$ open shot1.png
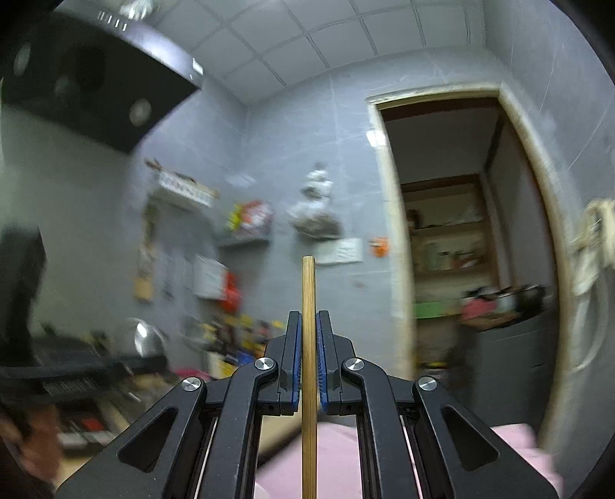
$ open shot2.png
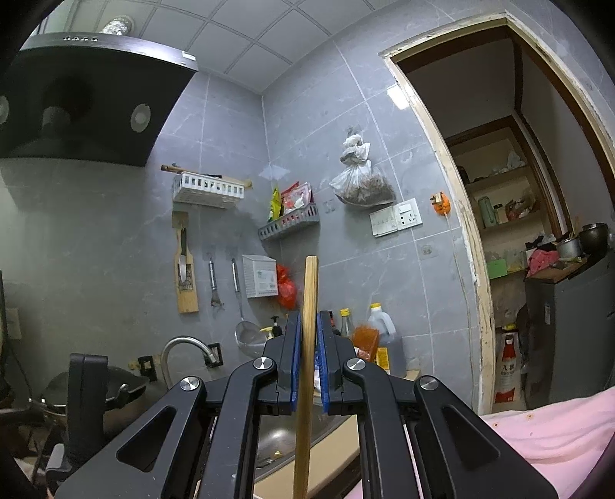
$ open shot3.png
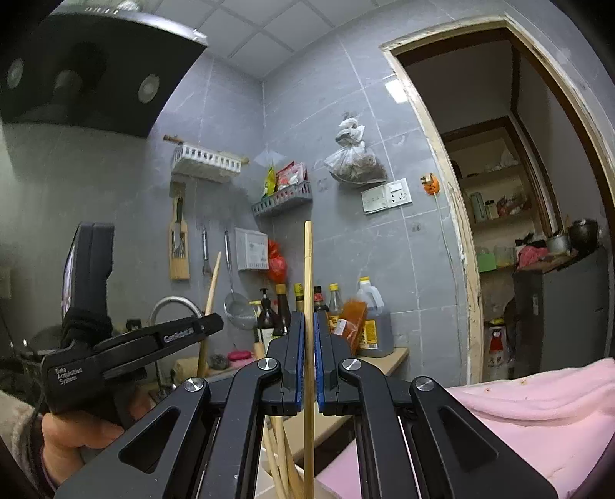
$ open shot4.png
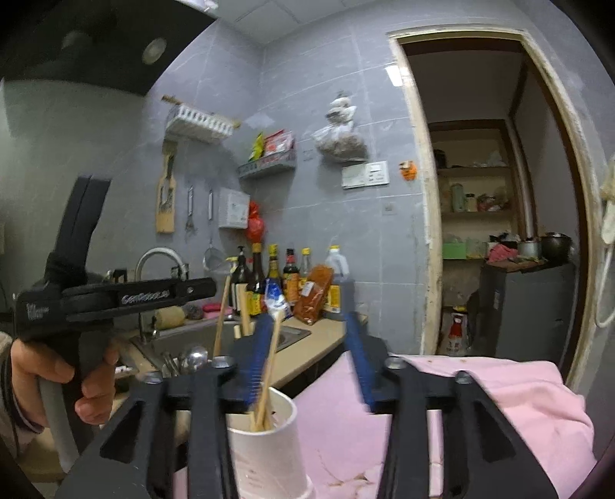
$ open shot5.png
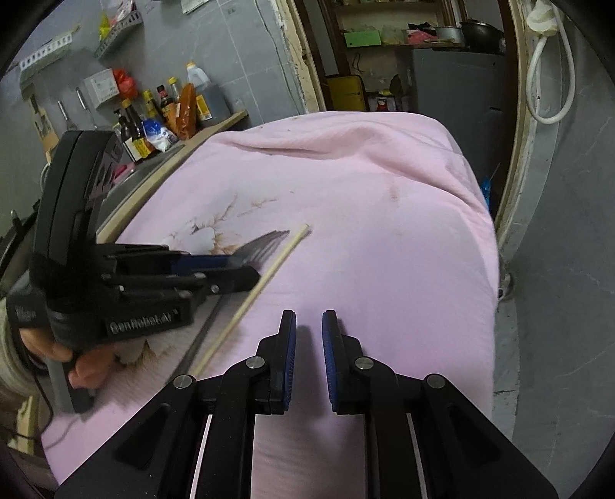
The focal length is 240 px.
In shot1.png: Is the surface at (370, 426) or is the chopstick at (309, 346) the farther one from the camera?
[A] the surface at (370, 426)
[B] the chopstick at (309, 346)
B
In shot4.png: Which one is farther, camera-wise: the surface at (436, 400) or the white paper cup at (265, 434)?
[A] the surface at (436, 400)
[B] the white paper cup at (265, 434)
B
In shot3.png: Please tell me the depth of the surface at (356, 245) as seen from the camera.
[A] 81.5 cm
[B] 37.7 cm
A
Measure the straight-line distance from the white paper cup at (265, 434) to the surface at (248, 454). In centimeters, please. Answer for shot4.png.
3.3 cm
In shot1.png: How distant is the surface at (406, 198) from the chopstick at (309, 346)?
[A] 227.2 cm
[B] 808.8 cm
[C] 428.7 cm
A
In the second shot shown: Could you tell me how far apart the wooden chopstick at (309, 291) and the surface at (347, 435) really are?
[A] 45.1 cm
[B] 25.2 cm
A
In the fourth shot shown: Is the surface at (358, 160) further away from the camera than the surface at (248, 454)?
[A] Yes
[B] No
A
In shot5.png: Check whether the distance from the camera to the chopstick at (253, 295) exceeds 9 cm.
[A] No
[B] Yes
B
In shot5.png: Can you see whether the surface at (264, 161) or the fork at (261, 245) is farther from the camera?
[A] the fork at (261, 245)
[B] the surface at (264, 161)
B
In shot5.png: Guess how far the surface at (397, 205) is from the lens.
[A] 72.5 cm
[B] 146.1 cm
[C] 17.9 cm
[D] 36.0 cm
C
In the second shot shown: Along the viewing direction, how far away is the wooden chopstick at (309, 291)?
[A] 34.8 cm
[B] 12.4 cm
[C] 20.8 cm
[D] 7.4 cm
B
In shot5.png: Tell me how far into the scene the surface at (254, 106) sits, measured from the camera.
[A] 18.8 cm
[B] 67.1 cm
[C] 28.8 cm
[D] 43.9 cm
B
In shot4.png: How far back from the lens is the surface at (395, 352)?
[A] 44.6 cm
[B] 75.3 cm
B
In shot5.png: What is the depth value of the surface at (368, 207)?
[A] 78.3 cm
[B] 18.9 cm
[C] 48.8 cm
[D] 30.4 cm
B
